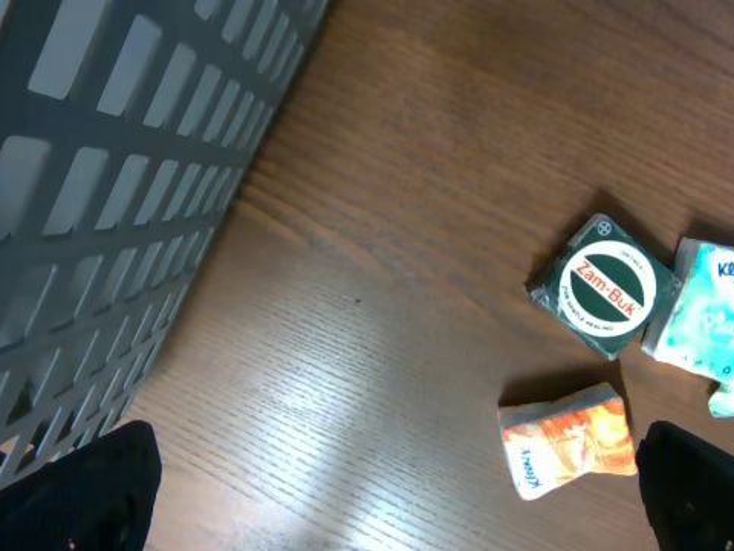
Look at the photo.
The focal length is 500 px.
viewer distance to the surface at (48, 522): 2.9in.
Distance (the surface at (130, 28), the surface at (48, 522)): 4.6in.
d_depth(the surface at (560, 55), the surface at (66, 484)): 8.5in.
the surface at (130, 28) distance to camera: 5.2in.
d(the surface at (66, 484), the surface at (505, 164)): 11.1in.
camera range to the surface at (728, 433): 11.9in.
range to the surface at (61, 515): 3.0in.
